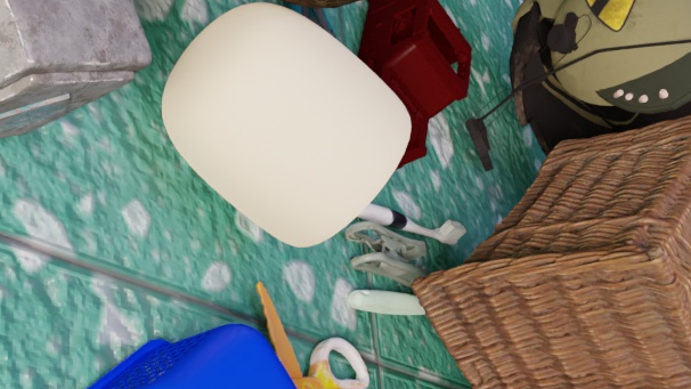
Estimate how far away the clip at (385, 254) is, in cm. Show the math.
Edge pixels: (344, 233), (424, 259)
Physical size ≈ 5.2 cm
Size in pixels = √((424 - 344)² + (259 - 233)²) = 84 px
Focal length ≈ 1050 px
Distance = focal length · physical size / size in pixels = 1050 · 5.2 / 84 = 65.0 cm
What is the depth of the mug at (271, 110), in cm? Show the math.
Edge pixels: (189, 43), (369, 205)
Physical size ≈ 12.1 cm
Size in pixels = √((369 - 189)² + (205 - 43)²) = 242 px
Distance = focal length · physical size / size in pixels = 1050 · 12.1 / 242 = 52.5 cm
